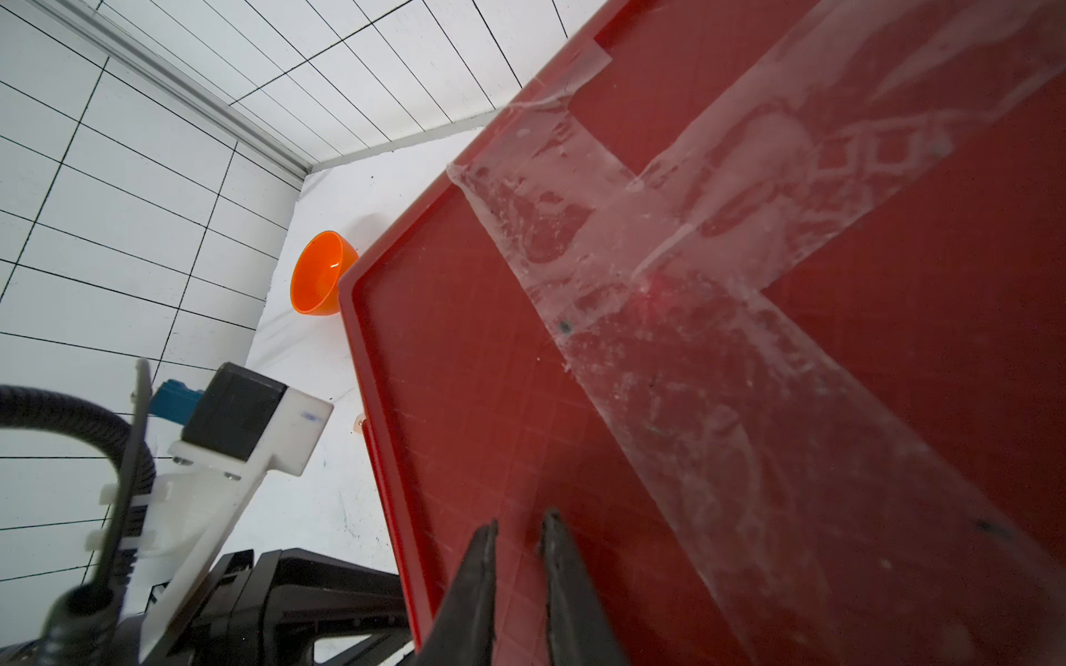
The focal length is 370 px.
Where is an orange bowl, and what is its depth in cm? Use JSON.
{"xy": [327, 257], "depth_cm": 53.3}
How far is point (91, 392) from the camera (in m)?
0.529
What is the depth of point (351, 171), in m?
0.638
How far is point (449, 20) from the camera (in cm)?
41.6
